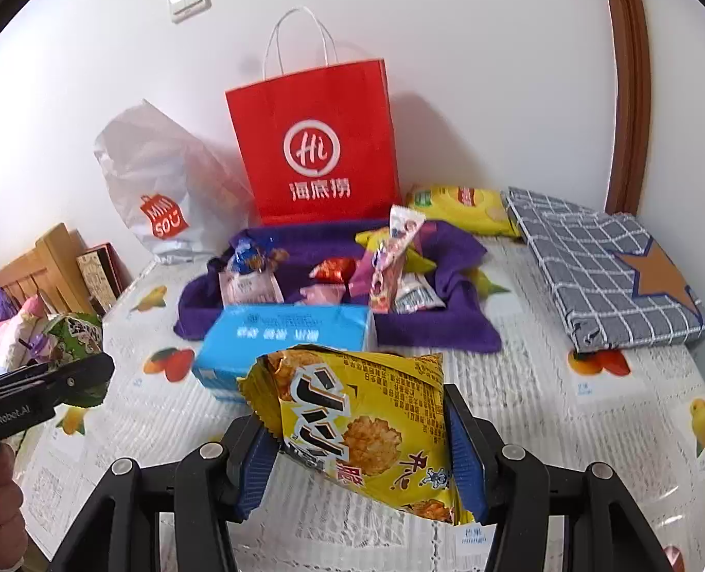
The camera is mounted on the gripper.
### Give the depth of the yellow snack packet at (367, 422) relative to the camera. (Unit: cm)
roughly 8.6 centimeters

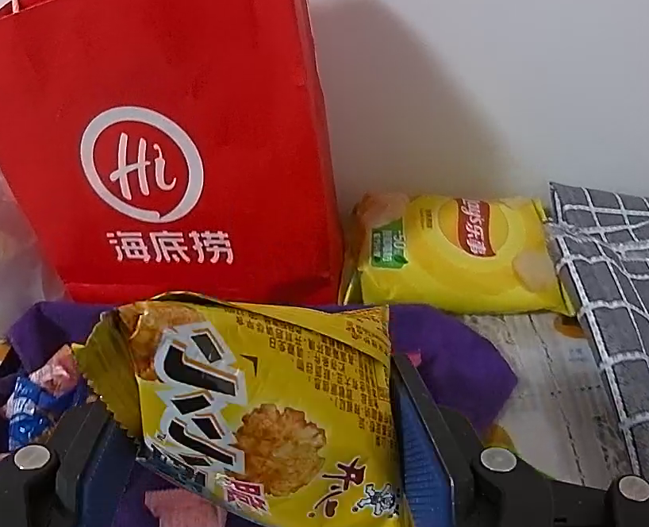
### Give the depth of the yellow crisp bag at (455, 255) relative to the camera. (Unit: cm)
roughly 36.5 centimeters

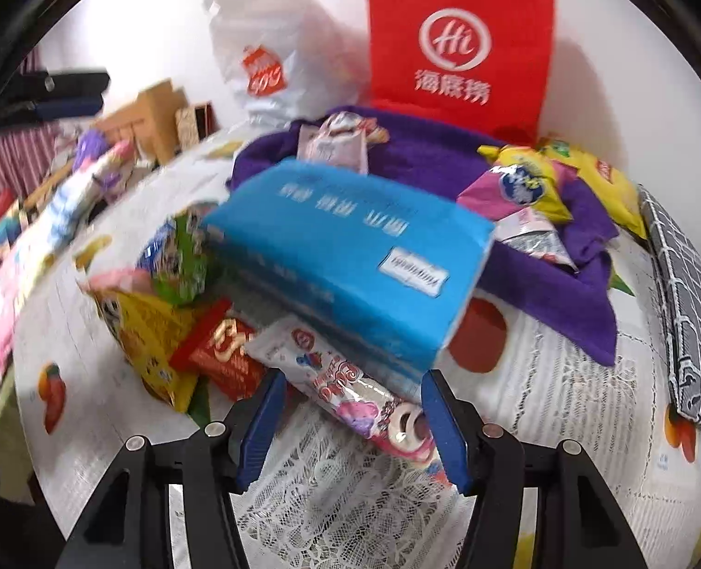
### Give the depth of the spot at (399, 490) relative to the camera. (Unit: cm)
roughly 10.6 centimeters

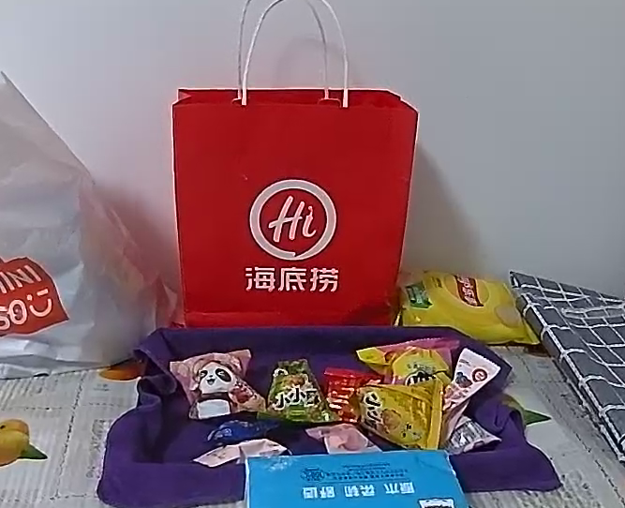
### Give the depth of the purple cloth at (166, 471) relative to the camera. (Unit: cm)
roughly 40.9 centimeters

